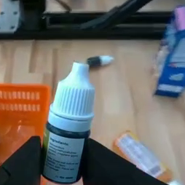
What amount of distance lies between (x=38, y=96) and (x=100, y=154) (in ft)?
0.89

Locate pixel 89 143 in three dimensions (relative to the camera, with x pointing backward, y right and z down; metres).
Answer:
(-0.097, -0.002, 0.021)

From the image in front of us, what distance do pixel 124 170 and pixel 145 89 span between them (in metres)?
0.37

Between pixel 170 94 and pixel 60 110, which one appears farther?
pixel 170 94

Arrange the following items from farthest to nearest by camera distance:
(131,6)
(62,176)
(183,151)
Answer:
(131,6), (183,151), (62,176)

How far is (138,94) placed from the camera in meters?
0.42

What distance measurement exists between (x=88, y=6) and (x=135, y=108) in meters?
0.30

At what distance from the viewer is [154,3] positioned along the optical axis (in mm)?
600

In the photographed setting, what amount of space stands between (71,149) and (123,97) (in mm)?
333

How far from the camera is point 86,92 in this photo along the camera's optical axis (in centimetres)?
9.0

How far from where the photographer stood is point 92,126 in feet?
1.22

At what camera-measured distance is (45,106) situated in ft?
1.13

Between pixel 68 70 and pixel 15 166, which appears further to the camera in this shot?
pixel 68 70

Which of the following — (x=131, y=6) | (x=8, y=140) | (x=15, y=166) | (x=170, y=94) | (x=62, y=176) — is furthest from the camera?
(x=131, y=6)

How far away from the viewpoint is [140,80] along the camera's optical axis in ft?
1.47

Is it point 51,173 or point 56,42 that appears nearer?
point 51,173

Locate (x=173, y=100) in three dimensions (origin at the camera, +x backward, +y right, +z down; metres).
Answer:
(-0.426, 0.129, 0.015)

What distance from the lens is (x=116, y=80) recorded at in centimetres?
44.2

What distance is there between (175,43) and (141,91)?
0.10 m

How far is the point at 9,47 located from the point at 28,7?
0.09m

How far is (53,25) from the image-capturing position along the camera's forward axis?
1.669 ft

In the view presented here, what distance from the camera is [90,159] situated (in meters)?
0.09

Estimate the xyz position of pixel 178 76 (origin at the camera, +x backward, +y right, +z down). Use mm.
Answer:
(-392, 124, -24)
